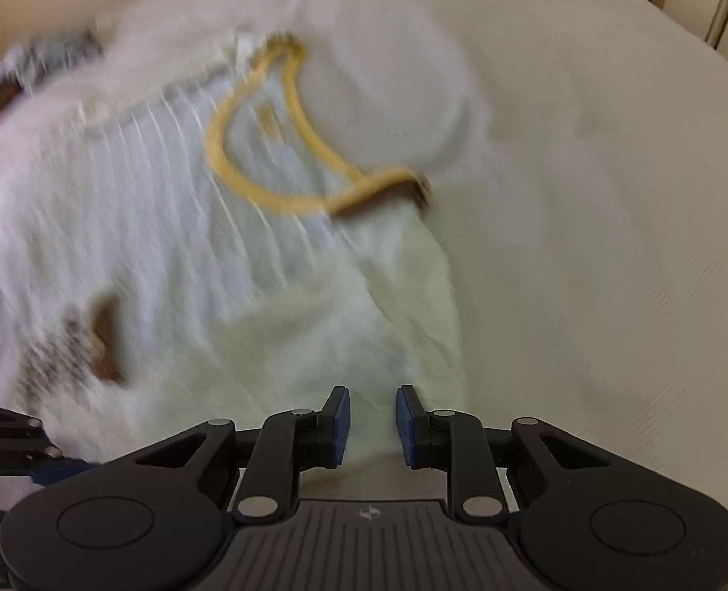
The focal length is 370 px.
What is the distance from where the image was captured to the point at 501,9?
370 millimetres

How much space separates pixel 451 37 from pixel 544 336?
326 millimetres

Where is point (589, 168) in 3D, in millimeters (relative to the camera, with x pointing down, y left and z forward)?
(-95, -165, 230)

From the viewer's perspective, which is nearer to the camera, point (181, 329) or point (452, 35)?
point (181, 329)

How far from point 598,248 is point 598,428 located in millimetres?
108

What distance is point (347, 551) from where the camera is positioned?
4.7 cm

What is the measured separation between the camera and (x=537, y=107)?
26.5cm

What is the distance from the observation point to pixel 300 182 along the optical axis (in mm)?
238

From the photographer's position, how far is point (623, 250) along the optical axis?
195mm

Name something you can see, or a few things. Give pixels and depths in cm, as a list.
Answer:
- bed (603,221): 20.6 cm

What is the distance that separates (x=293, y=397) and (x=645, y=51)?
2.086ft

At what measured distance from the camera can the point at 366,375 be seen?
0.488 ft

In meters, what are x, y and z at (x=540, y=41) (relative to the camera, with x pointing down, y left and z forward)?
(-0.299, -0.202, 0.329)

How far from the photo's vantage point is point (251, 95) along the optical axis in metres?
0.290

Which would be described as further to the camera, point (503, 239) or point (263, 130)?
point (263, 130)

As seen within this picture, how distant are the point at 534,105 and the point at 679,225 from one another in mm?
153

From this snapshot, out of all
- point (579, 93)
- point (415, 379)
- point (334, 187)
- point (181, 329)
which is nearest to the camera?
point (415, 379)

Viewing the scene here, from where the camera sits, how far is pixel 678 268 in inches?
7.26
